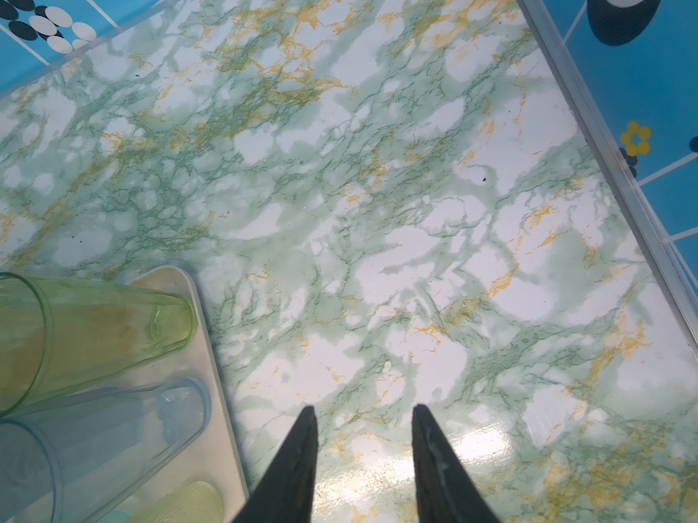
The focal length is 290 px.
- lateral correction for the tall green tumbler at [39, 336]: left
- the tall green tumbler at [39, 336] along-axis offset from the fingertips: 0.07 m
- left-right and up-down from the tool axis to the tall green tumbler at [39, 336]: left 0.19 m, down 0.03 m
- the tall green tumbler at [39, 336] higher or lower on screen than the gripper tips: higher
